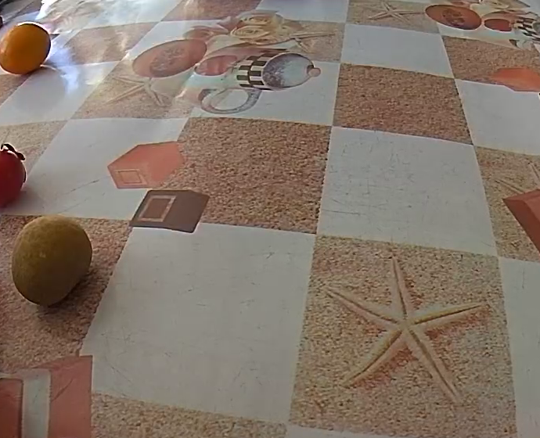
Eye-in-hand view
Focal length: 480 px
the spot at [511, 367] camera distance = 4.6in.
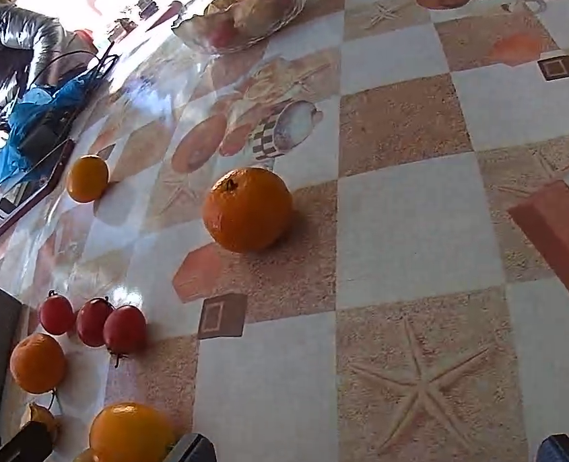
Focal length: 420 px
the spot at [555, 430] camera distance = 3.5in.
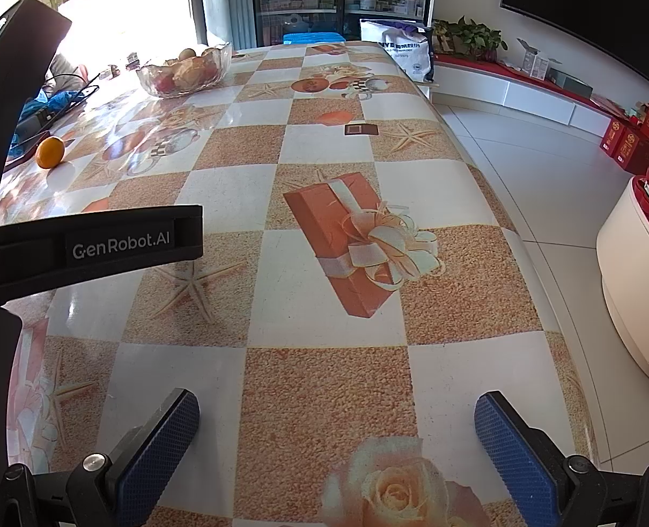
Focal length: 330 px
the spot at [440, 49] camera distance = 60.7in.
